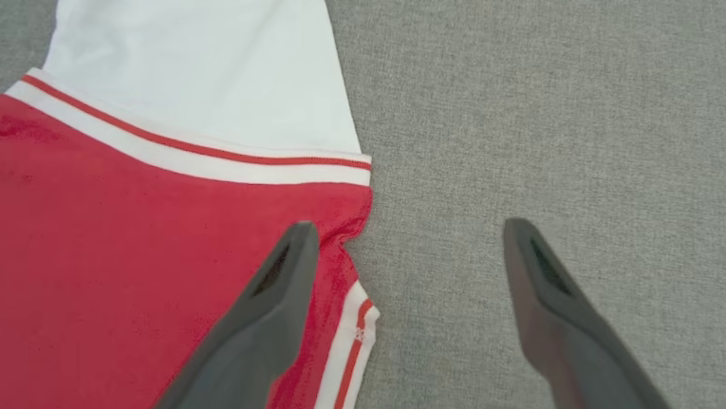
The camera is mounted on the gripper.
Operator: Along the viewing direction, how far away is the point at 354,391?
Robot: The depth is 19.1 cm.
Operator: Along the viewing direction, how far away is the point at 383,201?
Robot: The depth is 21.2 cm.
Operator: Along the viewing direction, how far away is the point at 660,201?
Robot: The depth is 21.4 cm.
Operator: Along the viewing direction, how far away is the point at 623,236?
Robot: The depth is 20.9 cm.
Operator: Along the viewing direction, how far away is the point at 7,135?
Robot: The depth is 21.7 cm.
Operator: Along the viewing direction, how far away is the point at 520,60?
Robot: The depth is 23.4 cm.
